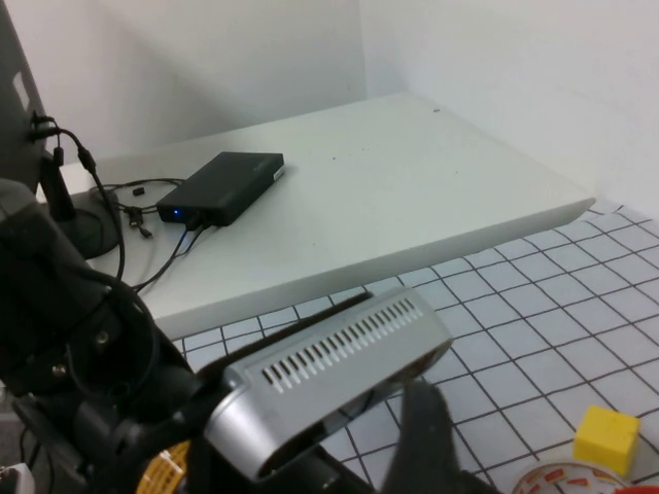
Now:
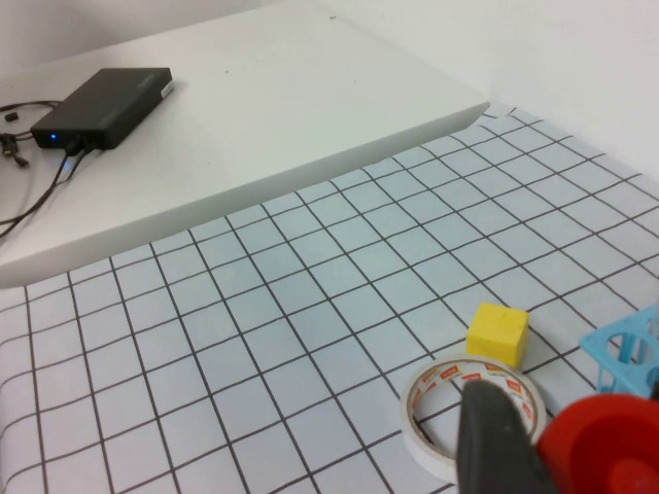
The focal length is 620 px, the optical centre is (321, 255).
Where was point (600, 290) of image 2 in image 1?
out of view
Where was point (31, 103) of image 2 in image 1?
[156, 180]
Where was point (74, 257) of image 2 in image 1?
[189, 325]
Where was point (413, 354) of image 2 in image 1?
[515, 452]
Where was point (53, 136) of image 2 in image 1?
[175, 211]
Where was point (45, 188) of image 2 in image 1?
[166, 259]
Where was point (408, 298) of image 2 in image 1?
[510, 393]
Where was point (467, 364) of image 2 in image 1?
[574, 469]
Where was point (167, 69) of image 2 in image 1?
[280, 155]
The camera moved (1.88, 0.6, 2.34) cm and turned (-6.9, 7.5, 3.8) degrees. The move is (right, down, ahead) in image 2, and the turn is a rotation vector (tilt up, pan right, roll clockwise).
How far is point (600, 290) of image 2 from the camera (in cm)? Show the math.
In image 1: out of view, so can't triangulate
Depth by eye ~ 48.4 cm
